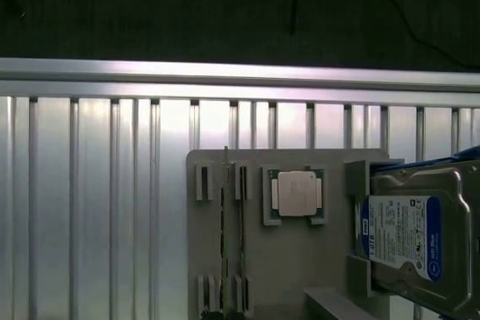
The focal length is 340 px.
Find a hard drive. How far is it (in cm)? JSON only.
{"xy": [421, 211], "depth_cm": 23.7}
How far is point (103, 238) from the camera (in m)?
0.331
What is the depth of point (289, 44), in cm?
122.7
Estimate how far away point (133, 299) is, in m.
0.332
